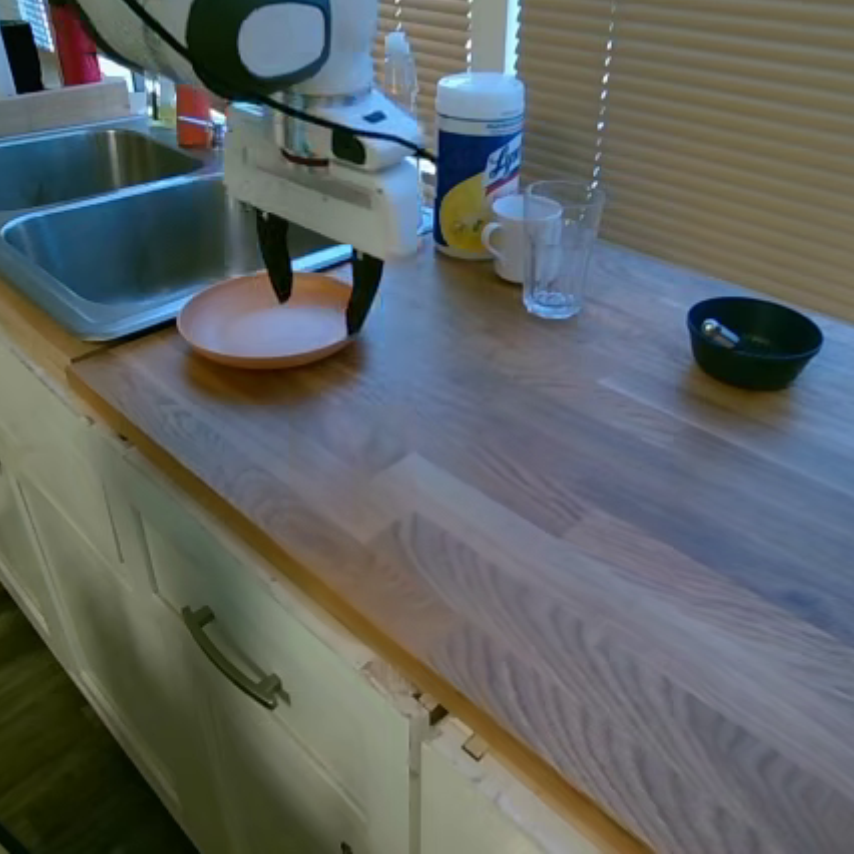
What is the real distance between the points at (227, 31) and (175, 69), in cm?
5.4
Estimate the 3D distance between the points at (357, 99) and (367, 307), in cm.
18.8
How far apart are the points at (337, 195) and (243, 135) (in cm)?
10.5
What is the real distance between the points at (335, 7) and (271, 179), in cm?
17.0
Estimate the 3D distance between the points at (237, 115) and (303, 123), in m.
0.109
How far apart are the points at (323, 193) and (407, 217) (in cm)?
7.9
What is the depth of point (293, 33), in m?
0.512
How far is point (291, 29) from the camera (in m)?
0.510
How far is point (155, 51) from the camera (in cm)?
51.7
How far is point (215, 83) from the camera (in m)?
0.506
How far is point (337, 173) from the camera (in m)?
0.621
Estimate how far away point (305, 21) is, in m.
0.513
